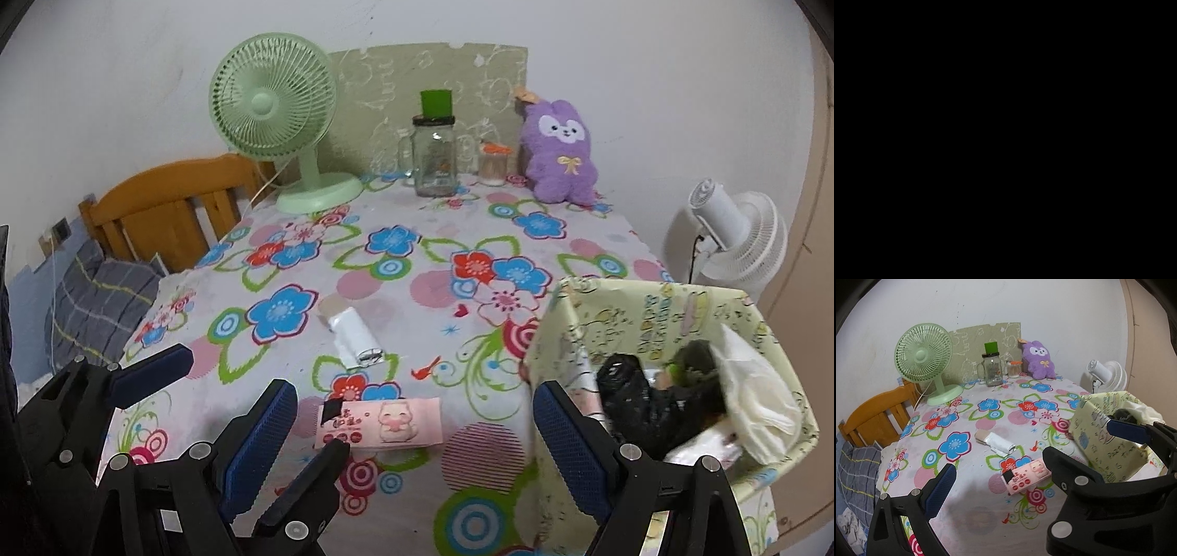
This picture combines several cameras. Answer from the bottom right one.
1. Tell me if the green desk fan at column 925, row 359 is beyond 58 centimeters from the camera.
No.
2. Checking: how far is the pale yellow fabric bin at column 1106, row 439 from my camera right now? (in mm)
154 millimeters.
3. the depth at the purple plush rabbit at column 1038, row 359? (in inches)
20.6 inches.
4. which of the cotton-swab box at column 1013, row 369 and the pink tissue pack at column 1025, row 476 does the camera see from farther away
The cotton-swab box.
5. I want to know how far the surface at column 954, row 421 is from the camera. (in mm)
358 millimeters.
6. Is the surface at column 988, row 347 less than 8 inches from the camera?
No.
